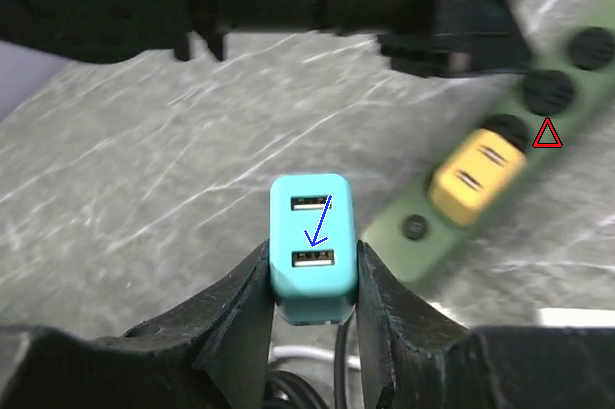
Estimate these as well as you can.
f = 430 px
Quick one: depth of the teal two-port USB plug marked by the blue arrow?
12.4 centimeters
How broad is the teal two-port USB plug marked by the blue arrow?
2.5 centimeters
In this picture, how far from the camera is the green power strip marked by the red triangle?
25.5 centimeters
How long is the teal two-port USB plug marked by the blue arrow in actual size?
4.8 centimeters
